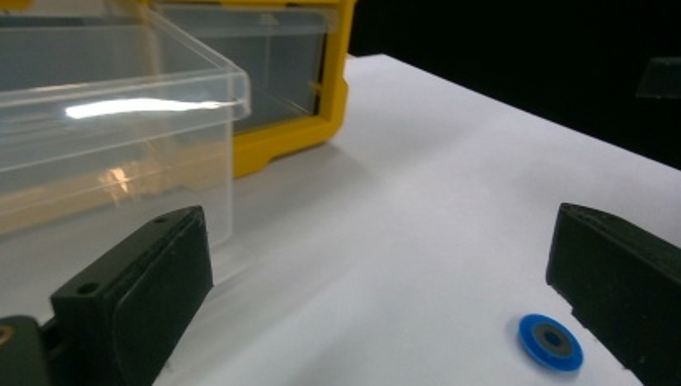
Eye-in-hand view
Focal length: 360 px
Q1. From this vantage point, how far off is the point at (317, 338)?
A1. approx. 15.9 cm

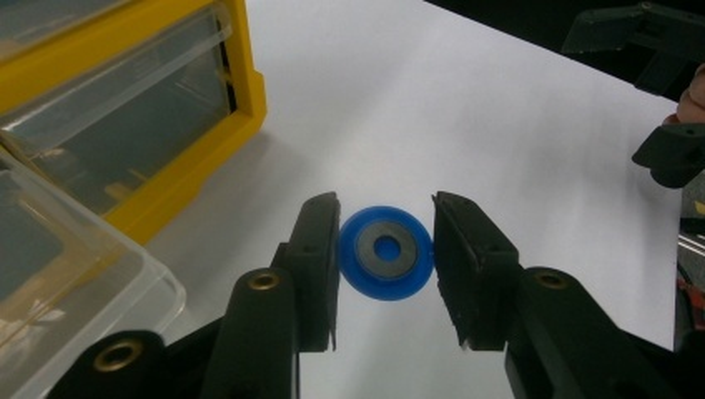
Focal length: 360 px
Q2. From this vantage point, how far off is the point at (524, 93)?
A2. approx. 34.6 cm

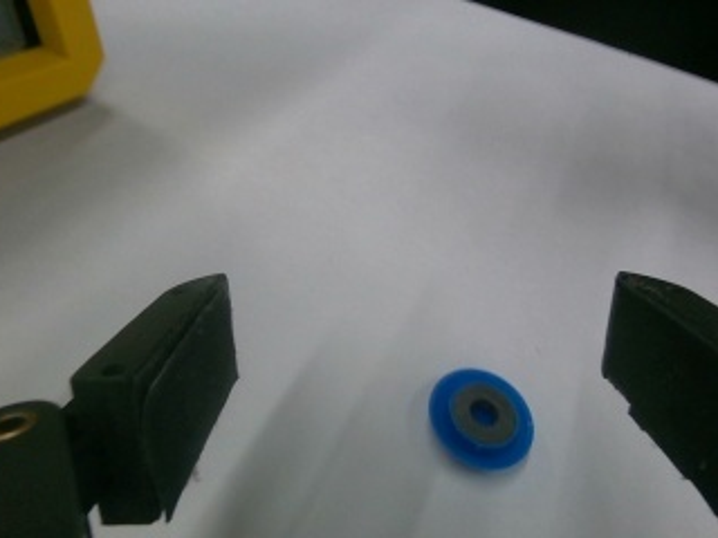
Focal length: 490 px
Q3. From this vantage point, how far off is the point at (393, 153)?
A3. approx. 22.1 cm

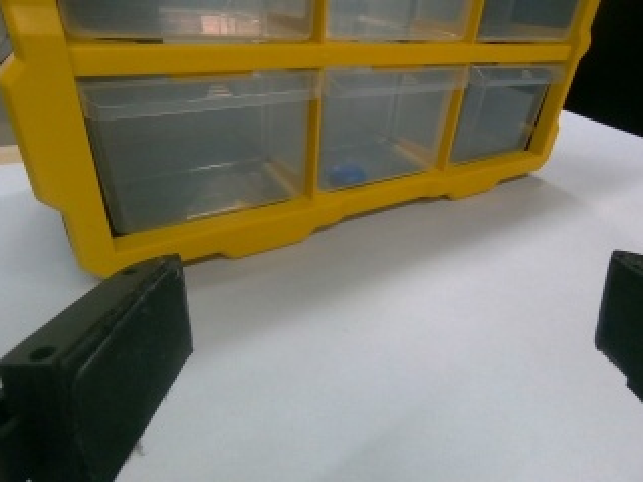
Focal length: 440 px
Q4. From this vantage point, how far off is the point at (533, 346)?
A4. approx. 22.3 cm

